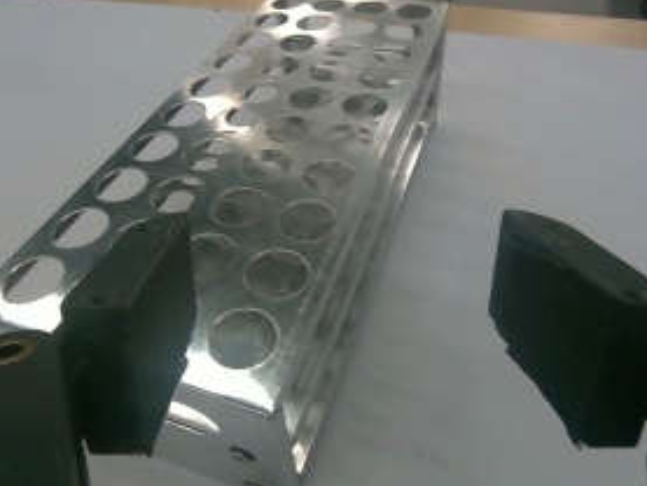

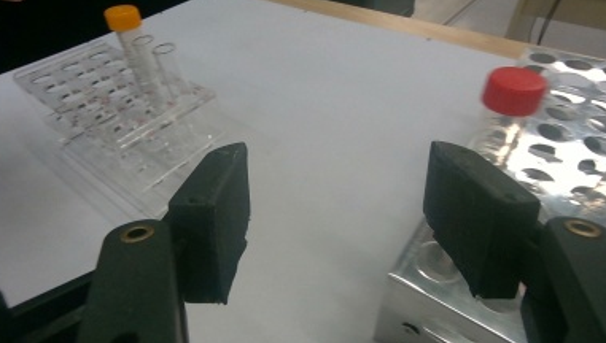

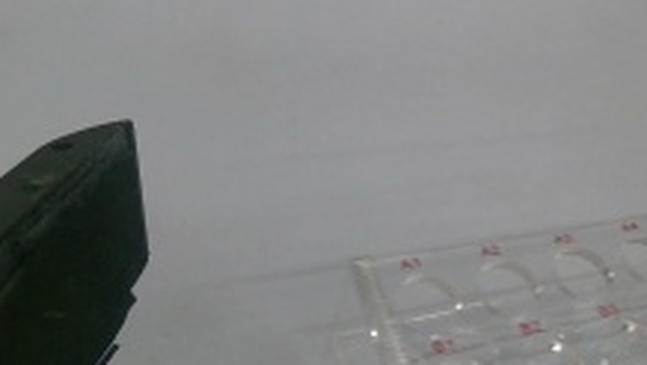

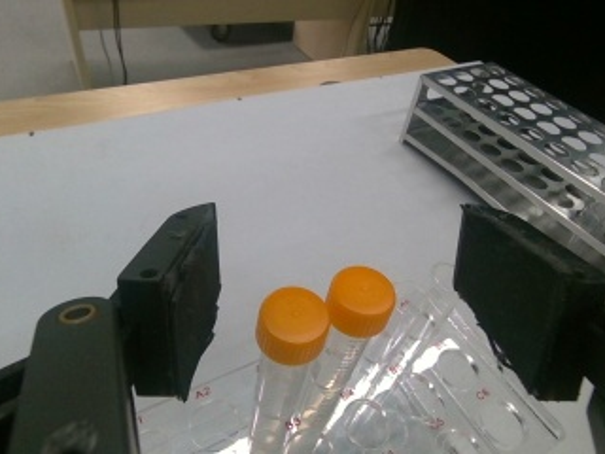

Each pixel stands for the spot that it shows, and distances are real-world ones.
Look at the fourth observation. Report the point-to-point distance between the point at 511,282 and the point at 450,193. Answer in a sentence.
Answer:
The Euclidean distance from the point at 511,282 to the point at 450,193 measures 30.5 cm.
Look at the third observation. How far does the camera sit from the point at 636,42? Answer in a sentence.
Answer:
The point at 636,42 is at a depth of 38.9 cm.
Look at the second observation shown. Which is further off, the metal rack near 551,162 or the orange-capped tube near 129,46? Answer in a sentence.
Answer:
As for the metal rack near 551,162 and the orange-capped tube near 129,46, the farther away is the orange-capped tube.
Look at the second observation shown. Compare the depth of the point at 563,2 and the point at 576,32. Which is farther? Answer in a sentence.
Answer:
Comparing how far the point at 563,2 and the point at 576,32 are from the camera, the farther is the point at 576,32.
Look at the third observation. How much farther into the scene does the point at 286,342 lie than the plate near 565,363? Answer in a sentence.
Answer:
The front-to-back separation from the plate near 565,363 back to the point at 286,342 is 7.0 cm.
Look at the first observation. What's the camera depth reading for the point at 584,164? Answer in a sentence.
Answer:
From the look of it, the point at 584,164 is 29.5 cm from the camera.
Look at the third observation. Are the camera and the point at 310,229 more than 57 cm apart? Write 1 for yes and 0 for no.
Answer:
0
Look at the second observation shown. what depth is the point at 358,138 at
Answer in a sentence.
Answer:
The range from the camera to the point at 358,138 is 31.4 cm.
